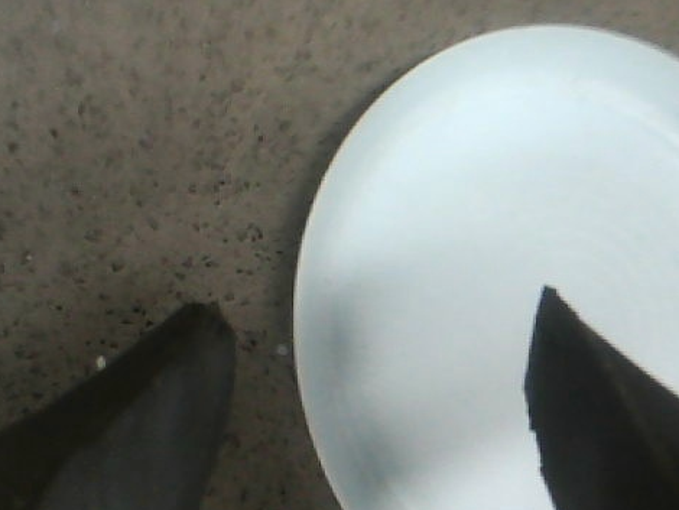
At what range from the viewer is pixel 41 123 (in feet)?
0.635

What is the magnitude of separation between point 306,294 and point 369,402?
0.117ft

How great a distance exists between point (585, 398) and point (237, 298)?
4.53 inches

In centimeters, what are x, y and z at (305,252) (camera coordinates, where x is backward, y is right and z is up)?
(-18.1, -0.9, 0.1)

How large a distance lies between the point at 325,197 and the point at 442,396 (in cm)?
6.5

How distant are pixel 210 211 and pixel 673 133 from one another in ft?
0.510

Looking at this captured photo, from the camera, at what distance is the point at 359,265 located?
0.651ft

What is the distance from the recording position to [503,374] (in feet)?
0.678

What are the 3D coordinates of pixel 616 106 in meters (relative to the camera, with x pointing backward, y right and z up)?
(-0.229, 0.092, 0.049)

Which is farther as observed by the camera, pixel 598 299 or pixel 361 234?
pixel 598 299

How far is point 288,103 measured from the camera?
0.211 m

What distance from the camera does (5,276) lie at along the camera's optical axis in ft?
0.605

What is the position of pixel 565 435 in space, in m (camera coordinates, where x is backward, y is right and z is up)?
(-0.107, 0.034, -0.027)

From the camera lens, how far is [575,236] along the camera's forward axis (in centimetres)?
22.1

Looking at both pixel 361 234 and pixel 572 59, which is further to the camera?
pixel 572 59

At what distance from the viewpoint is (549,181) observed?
0.223 meters

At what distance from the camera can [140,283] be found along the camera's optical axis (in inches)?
7.54

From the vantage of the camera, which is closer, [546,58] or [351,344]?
[351,344]

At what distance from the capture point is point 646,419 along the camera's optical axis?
0.084 metres

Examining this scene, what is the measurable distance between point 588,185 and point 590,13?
2.67 inches
